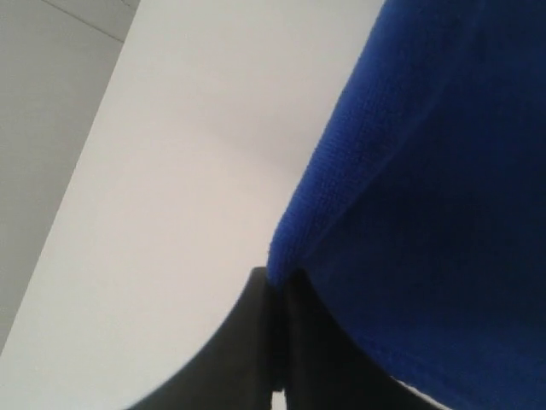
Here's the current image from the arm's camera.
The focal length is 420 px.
how far is point 174,300 from point 172,221 in real life
5.5 centimeters
Estimate the camera's range to point 63,184.
43.7 centimeters
From the viewpoint of this shot, is point 50,122 under 100 centimeters away? Yes or no?
yes
How far off is point 174,300 from whoever took this picture?
28.3 centimeters
How far from the camera would you say point 145,90 is?
35.9 centimeters
Which of these is closer to the viewer: point 44,261 or point 172,221?
point 172,221
How far does point 144,236 lie from the point of view of this shot?
31.7 centimeters
So how far is point 44,261 from point 50,122?
13.6 centimeters
